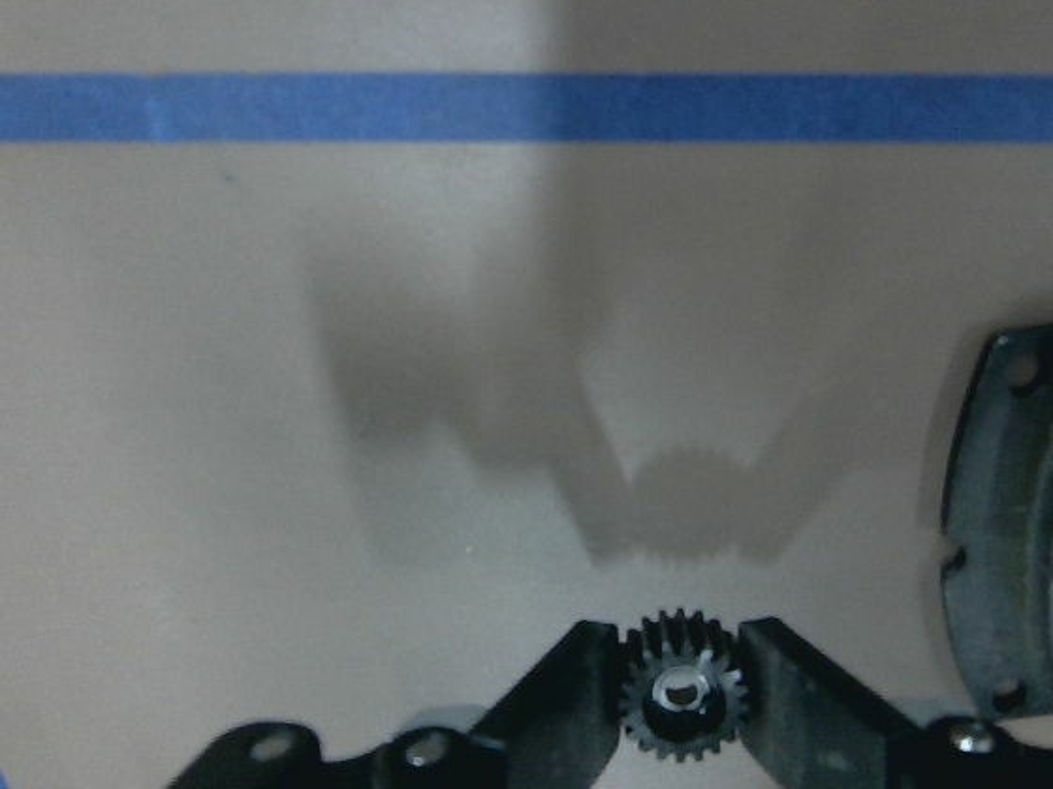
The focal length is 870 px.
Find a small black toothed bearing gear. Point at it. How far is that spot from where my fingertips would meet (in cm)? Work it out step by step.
Where the fingertips would meet: at (674, 654), depth ≈ 16.0 cm
Small black toothed bearing gear: at (683, 690), depth ≈ 14.0 cm
Ahead = object depth - fingertip depth = 14.0 - 16.0 = -2.0 cm
Right of the fingertips ≈ 0.0 cm
Down from the fingertips ≈ -0.1 cm
Total distance = √(ahead² + right² + down²) = √((-2.0)² + 0.0² + (-0.1)²) = 2.0 cm
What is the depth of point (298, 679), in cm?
17.9
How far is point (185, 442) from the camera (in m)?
0.153
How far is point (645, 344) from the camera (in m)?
0.145
